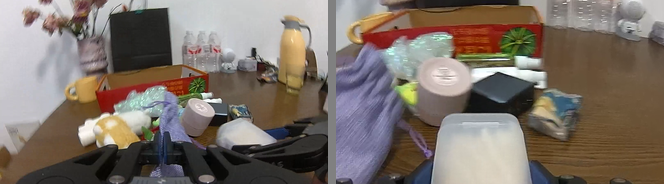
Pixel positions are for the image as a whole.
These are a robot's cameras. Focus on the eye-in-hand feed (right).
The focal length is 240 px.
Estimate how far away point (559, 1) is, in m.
0.592
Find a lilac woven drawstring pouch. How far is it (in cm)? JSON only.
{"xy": [350, 115], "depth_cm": 18.1}
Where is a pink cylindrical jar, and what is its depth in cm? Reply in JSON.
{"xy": [443, 91], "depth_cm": 21.4}
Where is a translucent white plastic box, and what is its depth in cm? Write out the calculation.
Position in the image: (481, 160)
Endpoints: (432, 172), (529, 172)
Apparent size = 529 - 432 = 97 px
Physical size ≈ 4.4 cm
Depth = focal length × physical size / apparent size = 240 × 4.4 / 97 = 10.9 cm
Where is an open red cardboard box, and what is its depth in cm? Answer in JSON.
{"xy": [469, 35], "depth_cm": 36.8}
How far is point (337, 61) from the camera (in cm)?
49.1
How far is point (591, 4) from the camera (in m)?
0.569
